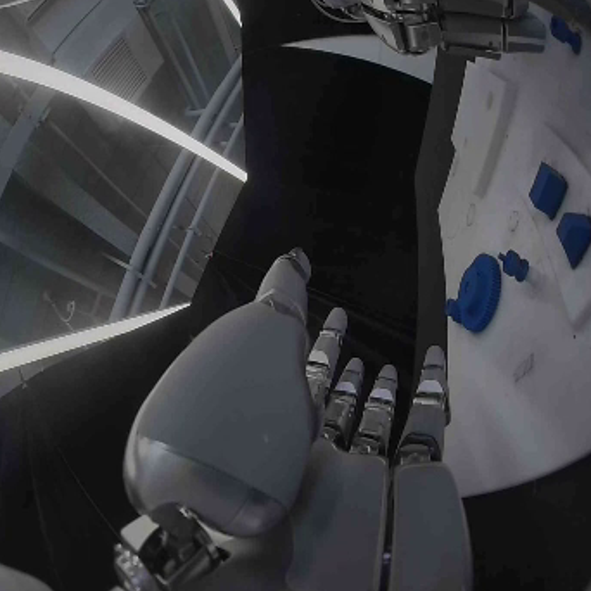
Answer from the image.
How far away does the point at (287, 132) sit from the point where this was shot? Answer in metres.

Maybe 1.45 m.

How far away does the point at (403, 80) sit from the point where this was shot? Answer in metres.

Maybe 0.95 m.

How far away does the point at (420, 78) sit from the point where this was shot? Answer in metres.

Maybe 0.90 m.

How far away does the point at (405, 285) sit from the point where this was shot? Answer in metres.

Maybe 1.20 m.

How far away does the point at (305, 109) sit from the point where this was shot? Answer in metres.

Maybe 1.29 m.

